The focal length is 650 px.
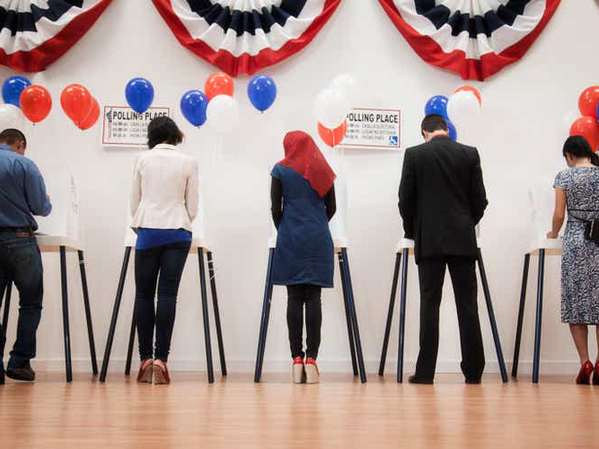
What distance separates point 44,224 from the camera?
3624 millimetres

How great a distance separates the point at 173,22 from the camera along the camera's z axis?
4352 mm

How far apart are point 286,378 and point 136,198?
4.05ft

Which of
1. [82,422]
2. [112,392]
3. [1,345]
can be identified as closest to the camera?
[82,422]

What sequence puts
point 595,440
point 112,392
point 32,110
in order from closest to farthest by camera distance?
point 595,440, point 112,392, point 32,110

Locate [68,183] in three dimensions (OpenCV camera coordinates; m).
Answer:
(-1.32, -0.23, 3.75)

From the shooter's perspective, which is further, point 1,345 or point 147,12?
point 147,12

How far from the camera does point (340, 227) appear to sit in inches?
150

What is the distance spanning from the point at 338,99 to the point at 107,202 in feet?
5.59

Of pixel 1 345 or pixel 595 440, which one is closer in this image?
pixel 595 440

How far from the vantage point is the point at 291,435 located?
1.37 metres

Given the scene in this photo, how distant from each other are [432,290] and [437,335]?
215 mm

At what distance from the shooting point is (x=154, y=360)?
3.07 m

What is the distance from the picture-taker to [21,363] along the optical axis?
3178 millimetres

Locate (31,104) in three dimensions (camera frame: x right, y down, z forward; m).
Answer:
(-1.56, -0.70, 3.81)

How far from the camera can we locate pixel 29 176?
321 cm

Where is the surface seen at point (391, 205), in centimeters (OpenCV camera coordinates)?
(61, -13, 437)

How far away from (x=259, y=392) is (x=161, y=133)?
1402 mm

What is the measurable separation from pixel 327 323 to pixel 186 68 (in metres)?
1.95

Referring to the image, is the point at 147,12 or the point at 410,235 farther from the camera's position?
the point at 147,12

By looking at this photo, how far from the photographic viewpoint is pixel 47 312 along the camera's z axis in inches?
166

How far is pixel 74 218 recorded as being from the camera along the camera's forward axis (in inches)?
149

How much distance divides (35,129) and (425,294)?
2838 mm
